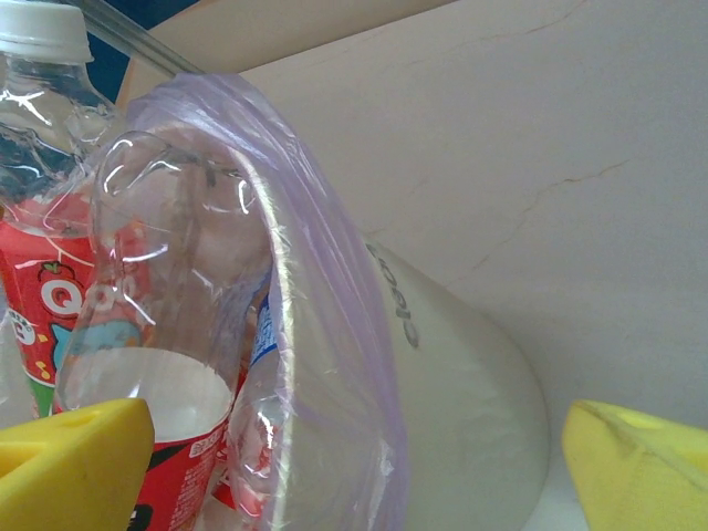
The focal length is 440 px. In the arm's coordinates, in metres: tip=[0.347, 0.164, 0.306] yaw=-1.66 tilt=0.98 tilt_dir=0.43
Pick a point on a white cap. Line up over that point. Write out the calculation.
White cap: pixel (38, 30)
Spot straight below the gripper: (591, 421)
Offset right in the picture ≈ -0.106 m
Offset up in the picture ≈ 0.132 m
Picture right, in the arm's axes = (cos(yaw), sin(yaw)) = (cos(-1.66), sin(-1.66)) = (-0.089, -0.996)
Picture up, in the arm's axes = (-sin(yaw), cos(yaw)) = (0.996, -0.089)
Move = offset right × picture right + offset up × picture up = -0.106 × (-0.089, -0.996) + 0.132 × (0.996, -0.089) = (0.141, 0.094) m
Goal = tip + move = (0.347, 0.164) + (0.141, 0.094) = (0.488, 0.258) m
Length of the move = √(0.141² + 0.094²) = 0.169 m
Lined up to begin with (within 0.02 m)? 0.169 ≥ 0.02, so no
